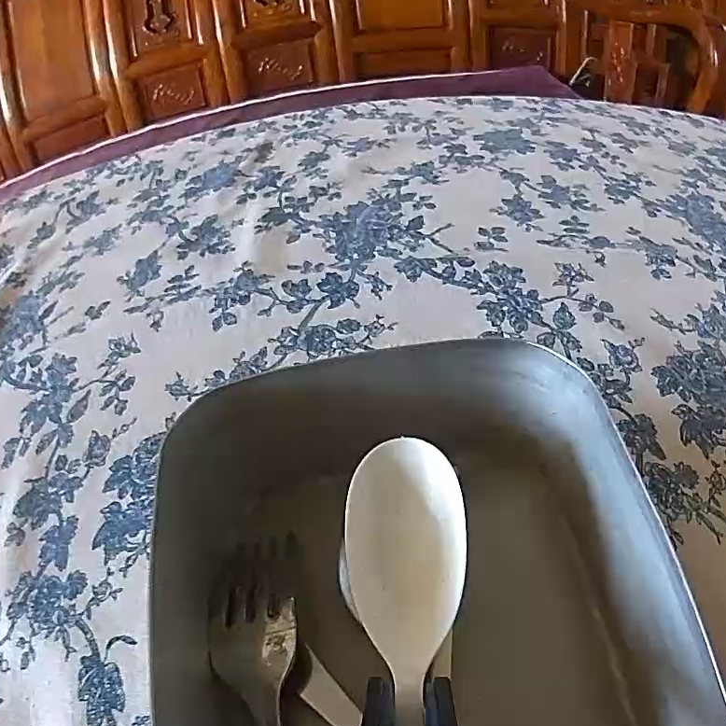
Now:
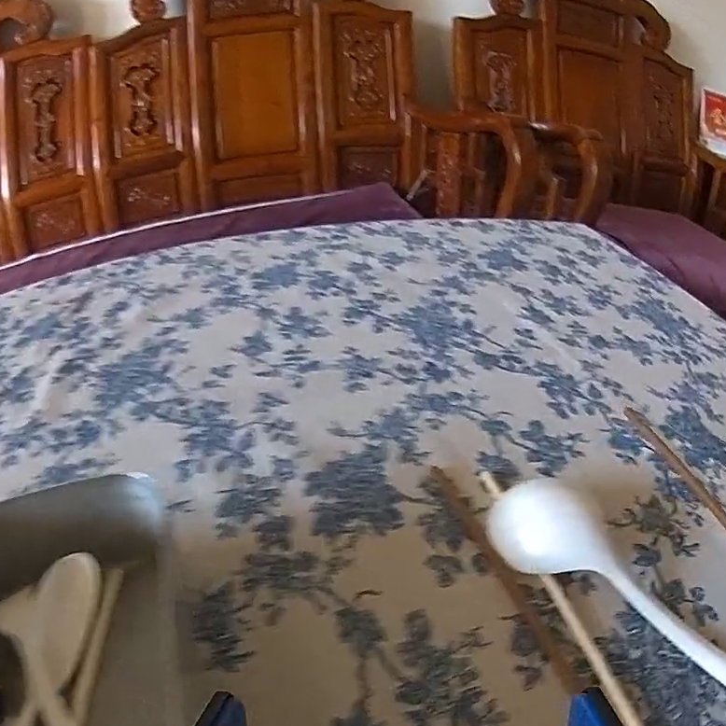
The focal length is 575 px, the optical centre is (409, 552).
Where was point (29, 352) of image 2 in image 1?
[207, 201]
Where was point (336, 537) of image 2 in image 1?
[711, 450]
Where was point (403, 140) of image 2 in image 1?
[558, 25]
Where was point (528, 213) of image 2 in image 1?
[722, 114]
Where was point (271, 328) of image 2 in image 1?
[529, 194]
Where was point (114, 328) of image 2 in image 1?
[321, 178]
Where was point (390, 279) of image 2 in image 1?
[633, 161]
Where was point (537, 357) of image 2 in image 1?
out of view
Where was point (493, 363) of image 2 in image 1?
out of view
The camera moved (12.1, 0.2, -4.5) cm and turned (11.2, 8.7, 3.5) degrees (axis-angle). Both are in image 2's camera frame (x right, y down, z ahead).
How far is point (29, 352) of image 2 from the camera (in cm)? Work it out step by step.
Match in image 1: (207, 201)
Lens distortion: too large to triangulate
Estimated depth ≈ 39.6 cm
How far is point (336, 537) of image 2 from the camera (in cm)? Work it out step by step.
Match in image 1: (711, 450)
Lens distortion: too large to triangulate
Estimated depth ≈ 27.1 cm
